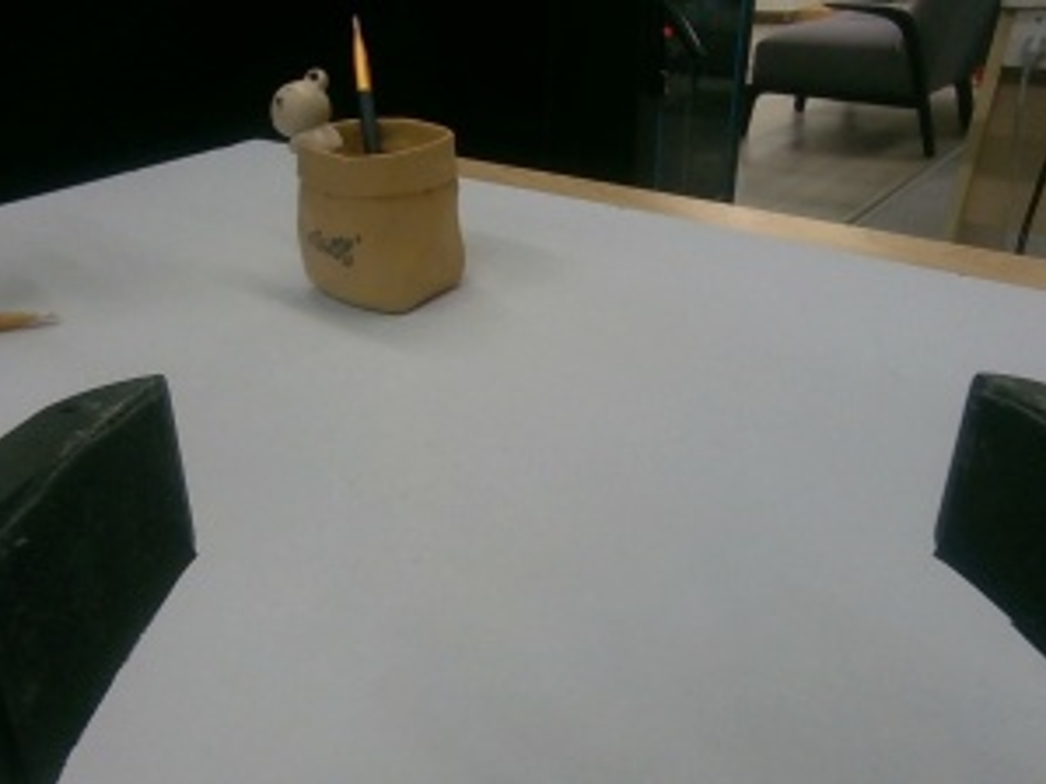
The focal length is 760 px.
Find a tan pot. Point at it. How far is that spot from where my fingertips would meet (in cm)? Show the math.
Where the fingertips would meet: pixel (569, 464), depth ~ 11.2 cm
Tan pot: pixel (379, 201), depth ~ 34.4 cm
Ahead = object depth - fingertip depth = 34.4 - 11.2 = 23.2 cm
Right of the fingertips ~ -6.8 cm
Down from the fingertips ~ -10.5 cm
Straight-line distance = sqrt(ahead**2 + right**2 + down**2) = sqrt(23.2**2 + (-6.8)**2 + (-10.5)**2) = 26.4 cm
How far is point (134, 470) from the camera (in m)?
0.077
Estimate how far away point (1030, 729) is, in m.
0.169
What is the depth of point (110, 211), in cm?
54.4
